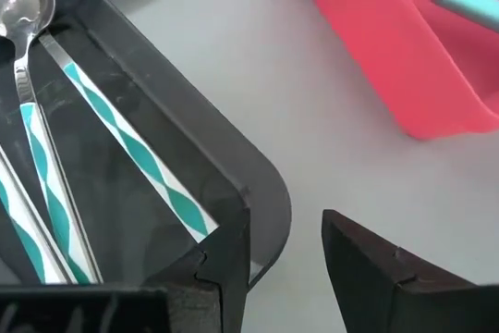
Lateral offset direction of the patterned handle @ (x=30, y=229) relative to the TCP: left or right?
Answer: Left, no doubt.
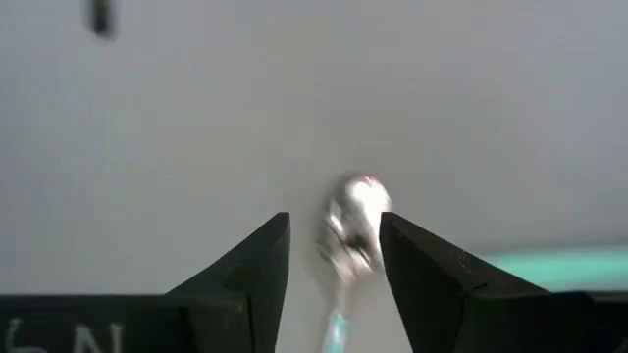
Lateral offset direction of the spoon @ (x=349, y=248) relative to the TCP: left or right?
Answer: Right, no doubt.
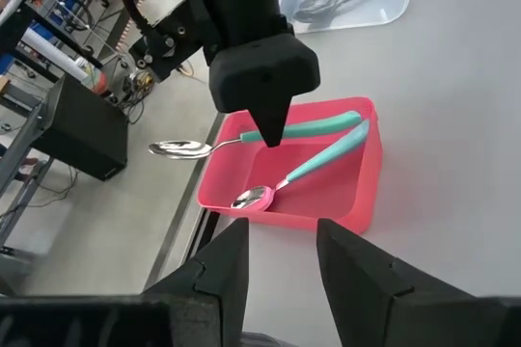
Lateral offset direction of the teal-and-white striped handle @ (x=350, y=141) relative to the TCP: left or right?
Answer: Right, no doubt.
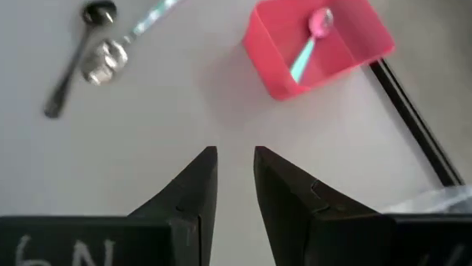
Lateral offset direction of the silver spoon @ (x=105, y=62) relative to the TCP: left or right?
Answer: Left, no doubt.
